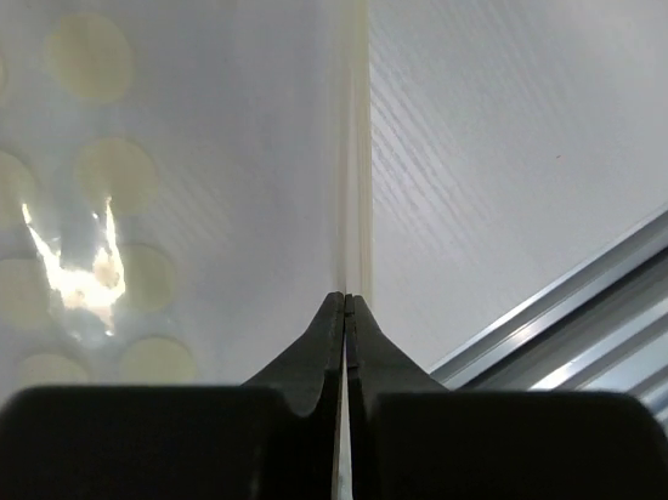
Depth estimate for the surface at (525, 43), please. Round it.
0.18 metres

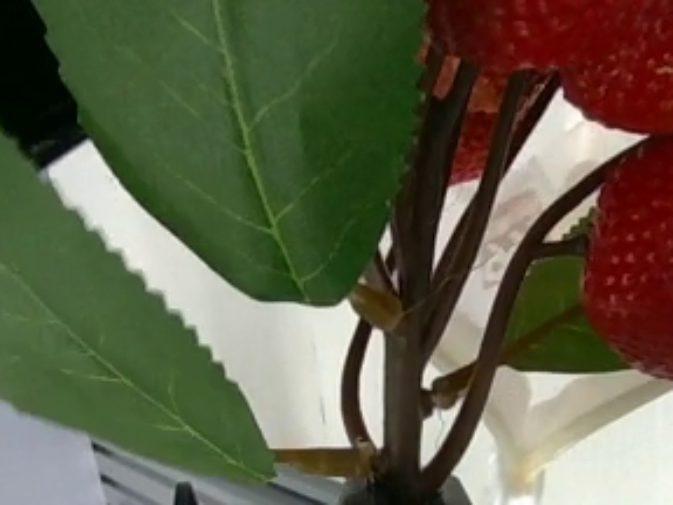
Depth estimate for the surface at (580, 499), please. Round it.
0.36 metres

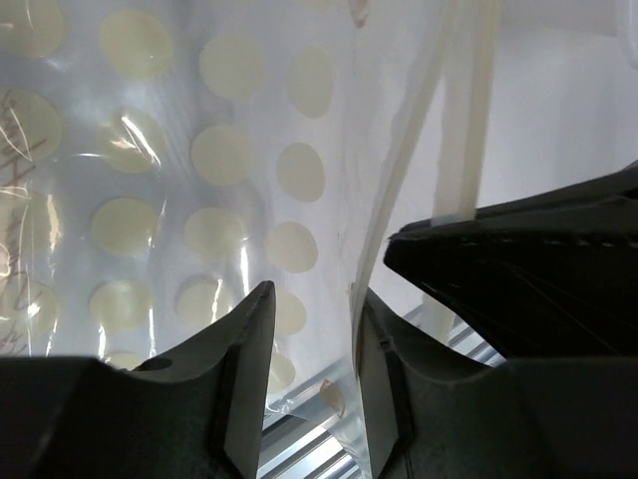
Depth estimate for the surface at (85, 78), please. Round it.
0.16 metres

